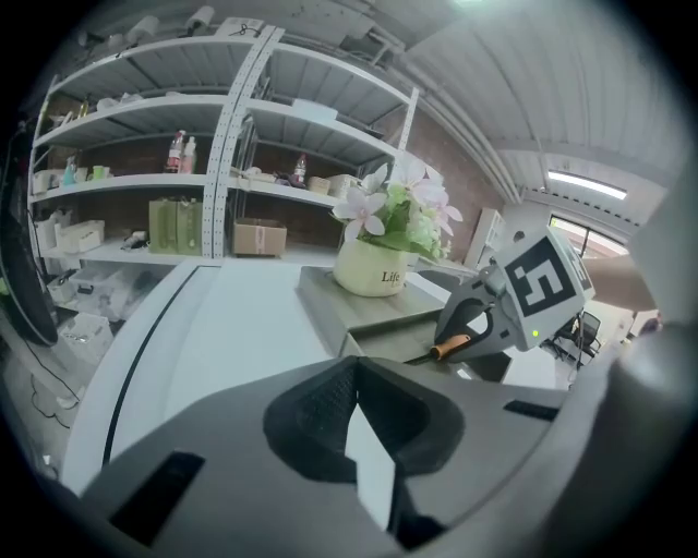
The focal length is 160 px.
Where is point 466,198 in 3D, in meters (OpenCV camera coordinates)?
(1.906, -1.316, 2.246)

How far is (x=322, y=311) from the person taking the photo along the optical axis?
0.22 m

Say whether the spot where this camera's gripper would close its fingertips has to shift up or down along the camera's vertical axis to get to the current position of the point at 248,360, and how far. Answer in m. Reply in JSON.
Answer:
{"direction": "down", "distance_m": 0.035}

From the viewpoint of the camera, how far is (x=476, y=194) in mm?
2318

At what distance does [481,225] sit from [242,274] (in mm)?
3728

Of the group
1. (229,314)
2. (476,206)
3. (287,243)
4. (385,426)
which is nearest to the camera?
(385,426)

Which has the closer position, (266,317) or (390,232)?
(390,232)

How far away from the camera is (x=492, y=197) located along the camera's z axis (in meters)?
2.57

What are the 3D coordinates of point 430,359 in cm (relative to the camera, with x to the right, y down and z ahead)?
(11.3, 11.6, 20.9)

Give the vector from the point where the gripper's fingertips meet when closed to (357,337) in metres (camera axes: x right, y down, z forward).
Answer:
(0.000, 0.027, 0.106)

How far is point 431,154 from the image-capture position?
1677mm

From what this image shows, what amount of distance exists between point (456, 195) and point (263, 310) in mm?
2897

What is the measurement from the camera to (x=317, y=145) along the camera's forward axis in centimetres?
101.1

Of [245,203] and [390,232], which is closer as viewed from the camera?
[390,232]

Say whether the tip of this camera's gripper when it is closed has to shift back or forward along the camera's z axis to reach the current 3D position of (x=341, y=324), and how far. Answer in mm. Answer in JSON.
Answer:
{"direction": "forward", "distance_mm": 67}

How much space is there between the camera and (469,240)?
2709mm

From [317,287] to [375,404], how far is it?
181 millimetres

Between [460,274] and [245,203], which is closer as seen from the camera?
[245,203]

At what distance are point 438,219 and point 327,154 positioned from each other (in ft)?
4.69

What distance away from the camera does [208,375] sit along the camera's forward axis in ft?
0.38

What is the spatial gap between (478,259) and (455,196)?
1396 millimetres

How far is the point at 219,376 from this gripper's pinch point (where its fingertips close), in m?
0.14

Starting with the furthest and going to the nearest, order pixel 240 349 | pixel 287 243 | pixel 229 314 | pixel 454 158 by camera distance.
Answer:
pixel 454 158 > pixel 287 243 > pixel 229 314 > pixel 240 349

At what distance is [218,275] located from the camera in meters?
0.29

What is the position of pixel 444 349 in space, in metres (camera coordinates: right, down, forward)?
(0.132, 0.101, 0.205)

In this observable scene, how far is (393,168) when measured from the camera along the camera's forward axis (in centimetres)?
92.7

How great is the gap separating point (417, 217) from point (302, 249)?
1.23 meters
